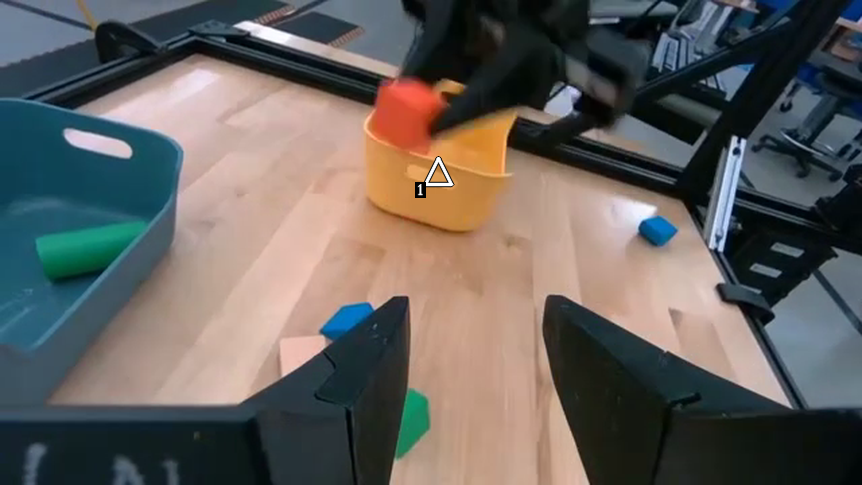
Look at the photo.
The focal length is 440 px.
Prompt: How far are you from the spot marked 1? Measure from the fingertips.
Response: around 28.2 centimetres

